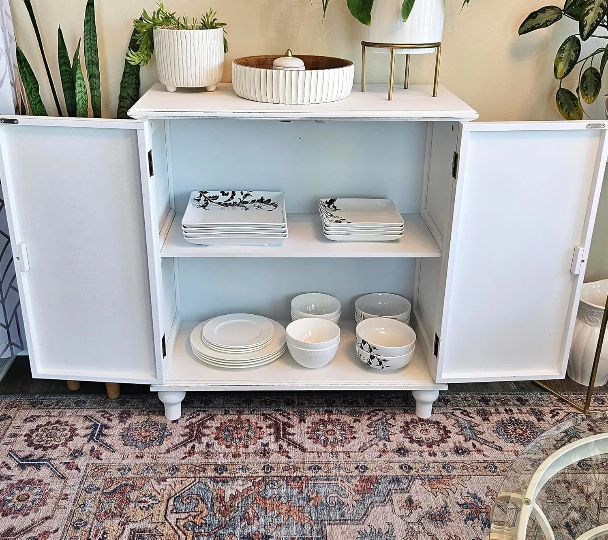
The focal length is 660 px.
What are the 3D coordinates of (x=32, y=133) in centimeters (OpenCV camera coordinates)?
(-70, -35, 171)

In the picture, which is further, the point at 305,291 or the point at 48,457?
the point at 305,291

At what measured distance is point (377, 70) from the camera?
2080 millimetres

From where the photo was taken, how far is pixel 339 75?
1771 mm

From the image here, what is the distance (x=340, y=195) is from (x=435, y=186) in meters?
0.32

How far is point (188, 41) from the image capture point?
5.92 feet

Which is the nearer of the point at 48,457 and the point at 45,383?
the point at 48,457

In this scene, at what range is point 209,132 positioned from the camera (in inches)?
82.4

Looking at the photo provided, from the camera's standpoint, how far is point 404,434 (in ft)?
6.58

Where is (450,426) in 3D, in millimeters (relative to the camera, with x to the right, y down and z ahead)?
(454, 486, 2051)

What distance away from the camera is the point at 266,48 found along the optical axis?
2.02m

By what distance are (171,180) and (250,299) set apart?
49 cm

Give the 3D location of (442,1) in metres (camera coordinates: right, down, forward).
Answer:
(0.38, -0.74, 1.82)

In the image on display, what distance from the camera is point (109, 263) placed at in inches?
72.7

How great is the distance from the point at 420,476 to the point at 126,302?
96 centimetres

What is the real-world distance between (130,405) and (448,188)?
120 cm

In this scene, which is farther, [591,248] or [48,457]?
[591,248]

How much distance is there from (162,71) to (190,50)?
11cm

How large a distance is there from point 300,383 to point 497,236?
2.38ft

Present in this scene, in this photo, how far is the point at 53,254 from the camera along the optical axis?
1.84 m

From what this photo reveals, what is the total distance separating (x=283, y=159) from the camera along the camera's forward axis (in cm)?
214
